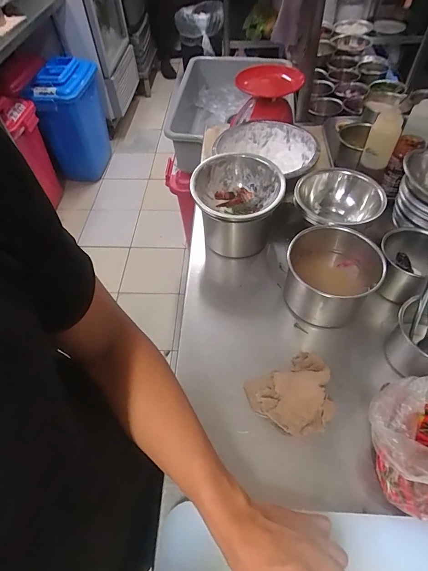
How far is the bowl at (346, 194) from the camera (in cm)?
72.0
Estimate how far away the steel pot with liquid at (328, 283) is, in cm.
60.7
